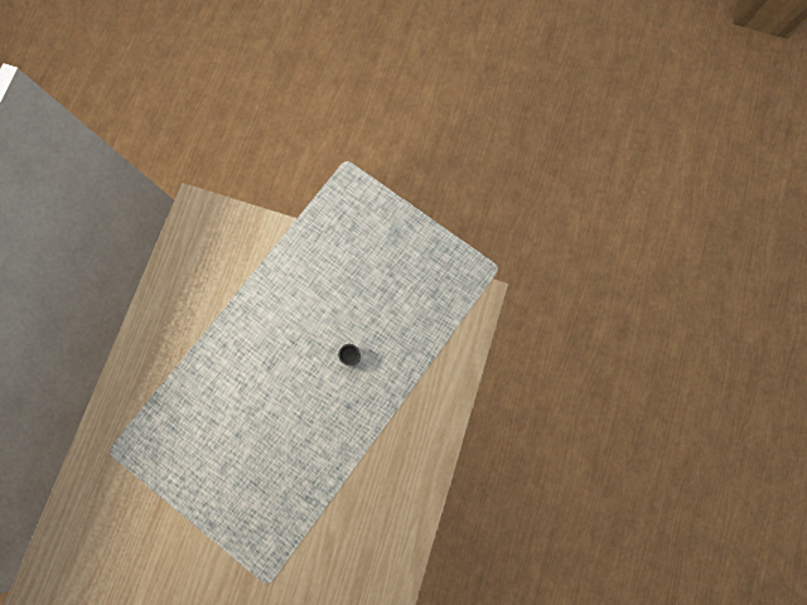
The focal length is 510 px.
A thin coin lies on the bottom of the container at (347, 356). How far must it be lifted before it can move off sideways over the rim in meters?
0.02
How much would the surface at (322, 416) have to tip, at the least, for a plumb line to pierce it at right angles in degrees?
0
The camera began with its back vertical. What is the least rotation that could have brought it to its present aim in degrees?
80
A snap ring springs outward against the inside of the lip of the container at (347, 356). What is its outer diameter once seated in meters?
0.03
